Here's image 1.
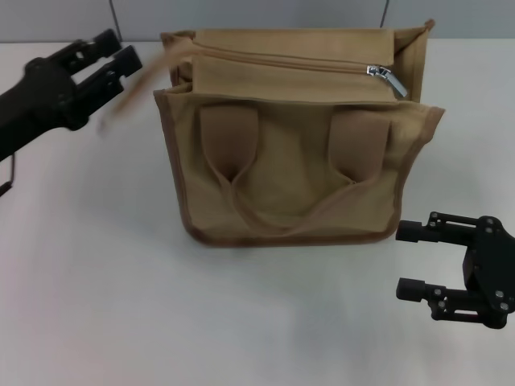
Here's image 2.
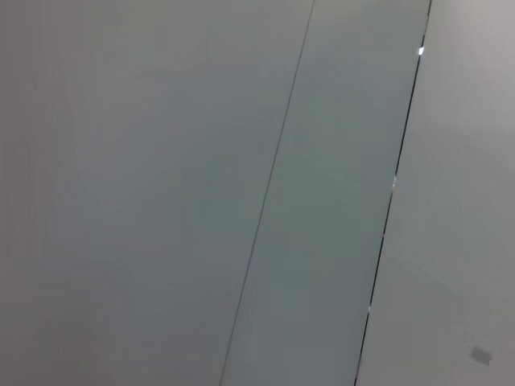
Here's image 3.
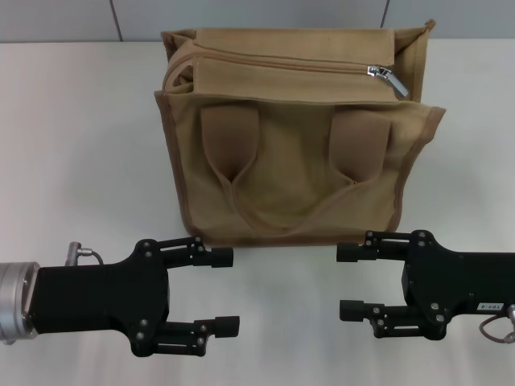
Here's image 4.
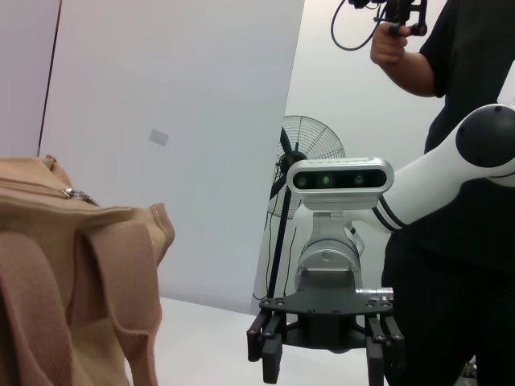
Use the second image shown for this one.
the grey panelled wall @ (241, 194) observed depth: 58.1 centimeters
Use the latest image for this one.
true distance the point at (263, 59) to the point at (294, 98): 149.5 centimeters
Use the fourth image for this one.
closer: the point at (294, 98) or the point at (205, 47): The point at (205, 47)
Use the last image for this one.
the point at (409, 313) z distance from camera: 91.5 centimeters
